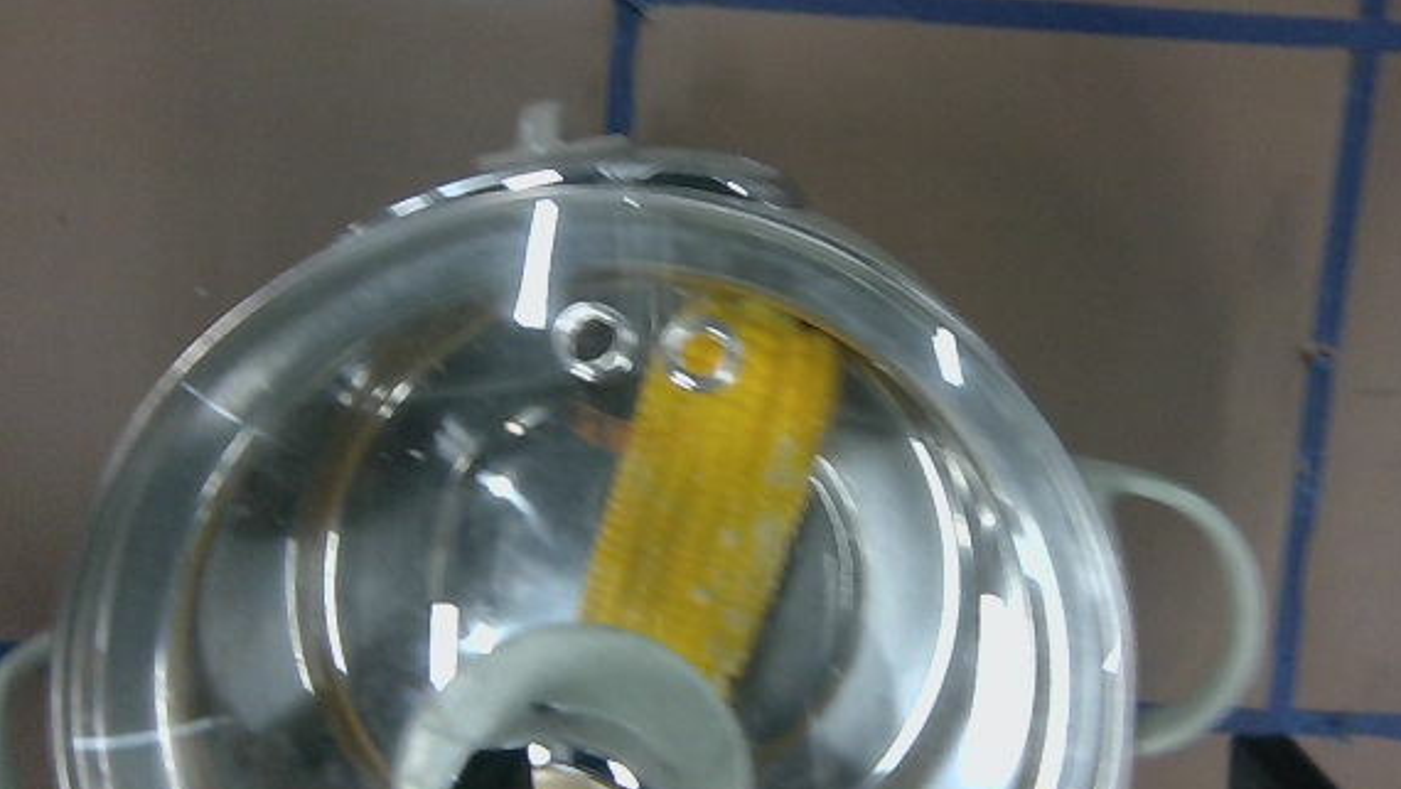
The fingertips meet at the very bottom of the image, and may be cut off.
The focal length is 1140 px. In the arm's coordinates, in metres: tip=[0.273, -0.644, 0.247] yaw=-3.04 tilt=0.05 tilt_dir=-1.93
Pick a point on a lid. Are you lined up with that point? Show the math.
Lid: pixel (645, 404)
Where the gripper would land: (818, 501)
Gap right in the picture ≈ -0.048 m
Gap up in the picture ≈ 0.034 m
Picture right, in the arm's axes = (cos(yaw), sin(yaw)) = (cos(-3.04), sin(-3.04)) = (-0.995, -0.101)
Picture up, in the arm's axes = (-sin(yaw), cos(yaw)) = (0.101, -0.995)
Move = gap right × picture right + gap up × picture up = -0.048 × (-0.995, -0.101) + 0.034 × (0.101, -0.995) = (0.051, -0.029) m
Goal = tip + move = (0.273, -0.644) + (0.051, -0.029) = (0.324, -0.673) m
Distance to move = √(0.051² + (-0.029)²) = 0.059 m
Lined up (within 0.02 m)? 0.059 ≥ 0.02, so no
